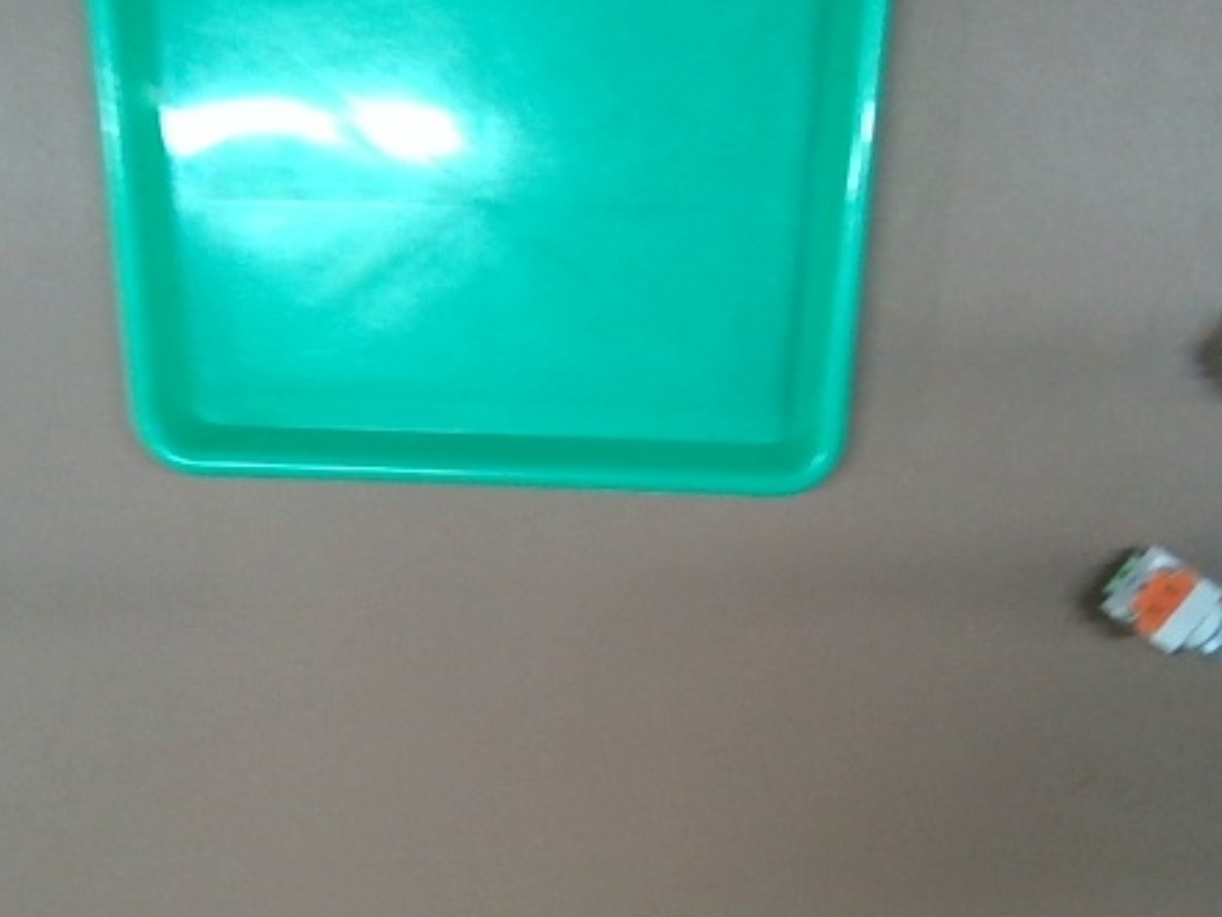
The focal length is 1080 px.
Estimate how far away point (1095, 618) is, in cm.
55.3
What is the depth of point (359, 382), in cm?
52.7
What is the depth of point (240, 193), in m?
0.499
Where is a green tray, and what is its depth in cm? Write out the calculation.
Location: (501, 209)
Edges: (112, 212), (865, 212)
Apparent size = 865 - 112 = 753 px
Actual size: about 33.7 cm
Distance = focal length * actual size / apparent size = 1080 * 33.7 / 753 = 48.3 cm
